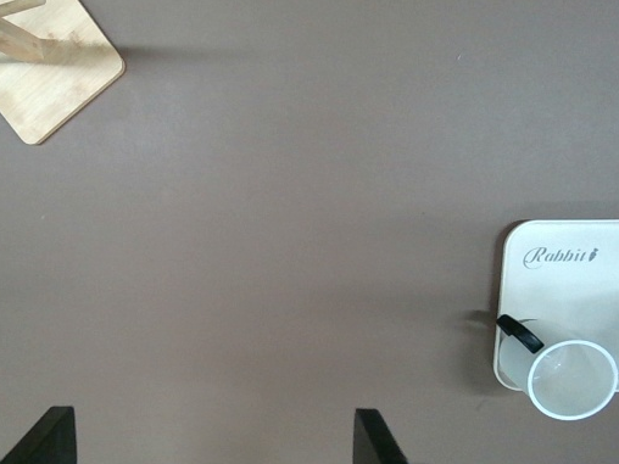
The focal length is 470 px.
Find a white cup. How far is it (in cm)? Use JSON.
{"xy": [569, 375], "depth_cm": 57.0}
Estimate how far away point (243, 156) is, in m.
0.582
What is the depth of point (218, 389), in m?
0.640
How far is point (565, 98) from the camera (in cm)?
54.7
